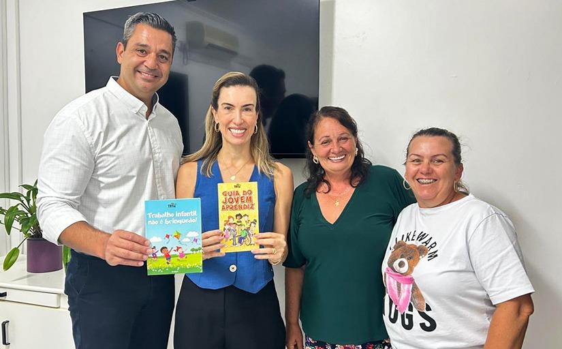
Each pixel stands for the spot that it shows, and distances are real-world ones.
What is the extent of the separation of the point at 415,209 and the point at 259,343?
2.35ft

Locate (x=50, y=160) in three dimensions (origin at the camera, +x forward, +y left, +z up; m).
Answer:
(1.46, 0.75, 0.05)

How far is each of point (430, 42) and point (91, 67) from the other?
182 cm

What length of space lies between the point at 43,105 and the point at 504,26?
257 centimetres

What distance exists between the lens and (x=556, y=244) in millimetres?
1848

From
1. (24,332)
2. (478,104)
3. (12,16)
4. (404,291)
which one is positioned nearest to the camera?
(404,291)

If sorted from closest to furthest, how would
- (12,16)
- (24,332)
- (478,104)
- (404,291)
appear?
(404,291), (478,104), (24,332), (12,16)

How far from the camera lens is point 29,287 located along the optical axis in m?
2.32

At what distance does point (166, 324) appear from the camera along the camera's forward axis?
5.72ft

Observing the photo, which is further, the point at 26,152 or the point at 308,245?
the point at 26,152

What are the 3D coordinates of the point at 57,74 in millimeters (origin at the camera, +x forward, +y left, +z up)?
(2727, 1353, 604)

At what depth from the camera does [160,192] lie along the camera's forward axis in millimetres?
1646

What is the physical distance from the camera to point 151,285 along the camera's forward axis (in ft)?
5.34

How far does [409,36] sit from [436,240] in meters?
1.01

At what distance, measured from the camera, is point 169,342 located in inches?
98.0

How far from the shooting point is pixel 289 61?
6.92 ft

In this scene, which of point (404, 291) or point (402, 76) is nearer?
point (404, 291)

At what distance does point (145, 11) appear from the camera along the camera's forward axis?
242 centimetres

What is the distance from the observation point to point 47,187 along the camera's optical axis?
146 centimetres

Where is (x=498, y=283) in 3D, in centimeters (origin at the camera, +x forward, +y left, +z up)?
(130, -63, -32)

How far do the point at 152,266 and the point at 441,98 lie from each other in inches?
54.4

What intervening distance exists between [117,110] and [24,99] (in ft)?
5.39

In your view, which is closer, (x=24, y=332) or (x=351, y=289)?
(x=351, y=289)
